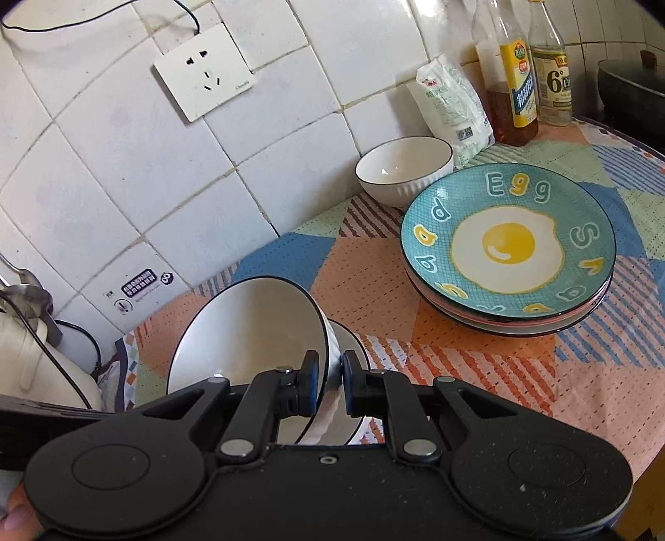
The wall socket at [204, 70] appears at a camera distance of 10 in.
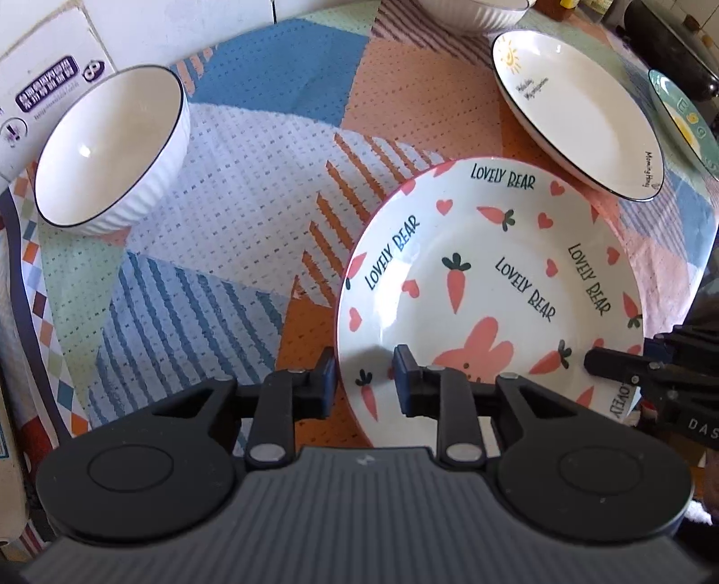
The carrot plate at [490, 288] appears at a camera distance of 8 in.
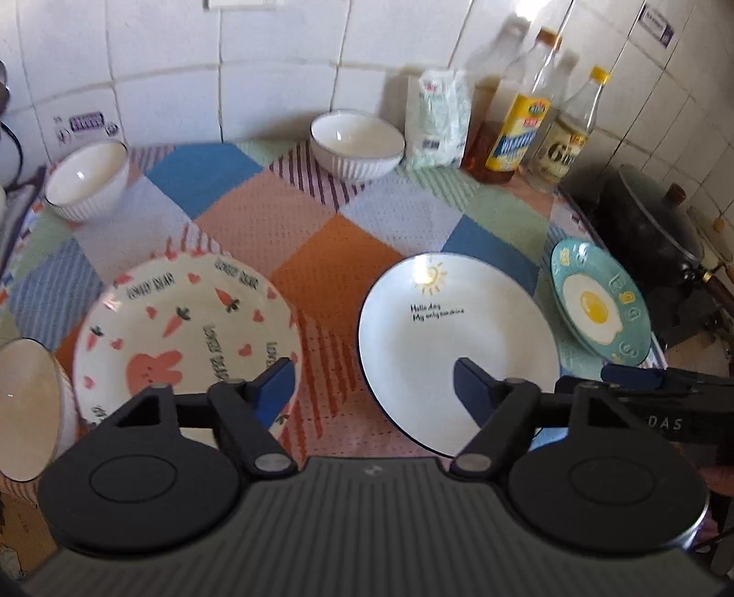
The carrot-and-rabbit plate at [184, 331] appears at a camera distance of 11 in.
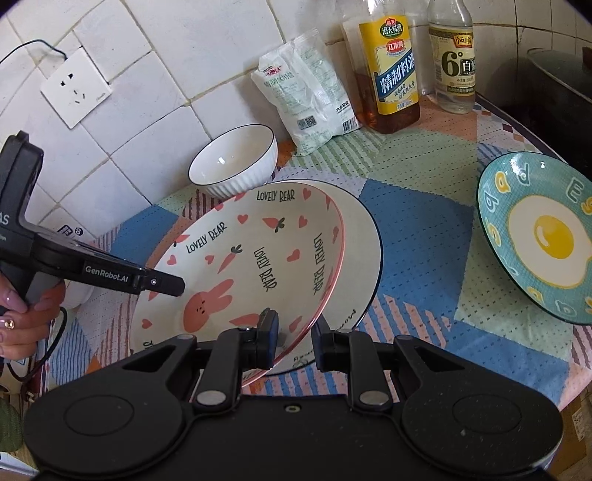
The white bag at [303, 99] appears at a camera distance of 12 in.
